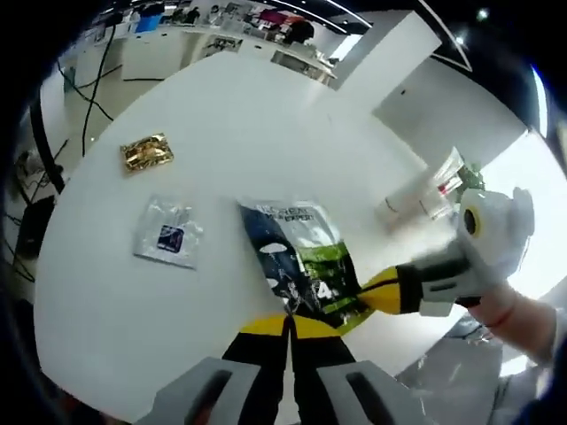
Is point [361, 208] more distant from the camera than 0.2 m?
yes
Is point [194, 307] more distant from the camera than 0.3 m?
no
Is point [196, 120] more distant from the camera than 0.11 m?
yes
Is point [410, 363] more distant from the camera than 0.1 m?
yes
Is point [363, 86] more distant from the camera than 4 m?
no
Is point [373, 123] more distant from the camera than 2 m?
no
